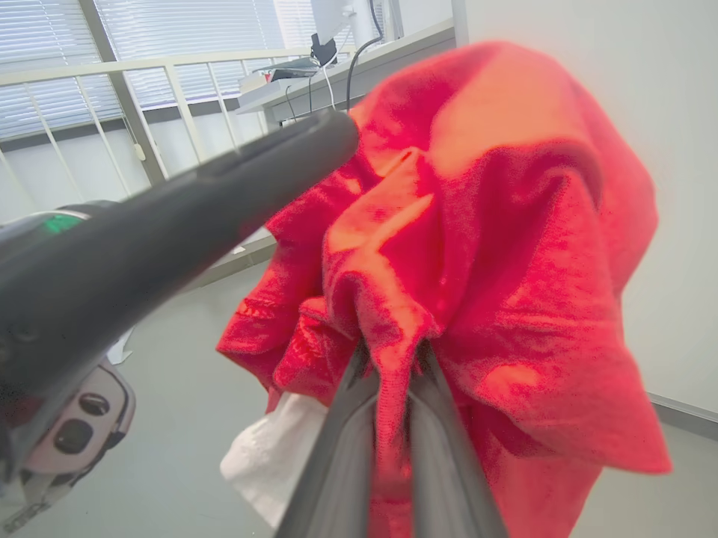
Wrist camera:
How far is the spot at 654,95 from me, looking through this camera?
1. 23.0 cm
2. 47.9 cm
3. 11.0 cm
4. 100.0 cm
2. 47.9 cm
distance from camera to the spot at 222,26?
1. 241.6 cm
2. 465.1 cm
1. 241.6 cm
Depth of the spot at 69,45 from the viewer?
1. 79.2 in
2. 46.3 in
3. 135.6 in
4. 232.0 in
1. 79.2 in
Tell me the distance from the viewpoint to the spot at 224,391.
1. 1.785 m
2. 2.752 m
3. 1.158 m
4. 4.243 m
3. 1.158 m
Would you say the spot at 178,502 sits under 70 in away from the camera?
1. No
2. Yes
2. Yes
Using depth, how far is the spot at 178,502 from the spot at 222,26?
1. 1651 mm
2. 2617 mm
2. 2617 mm
